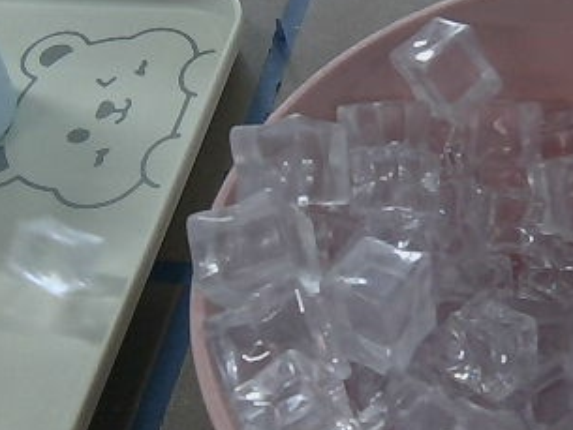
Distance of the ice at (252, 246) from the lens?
21cm
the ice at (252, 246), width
3cm
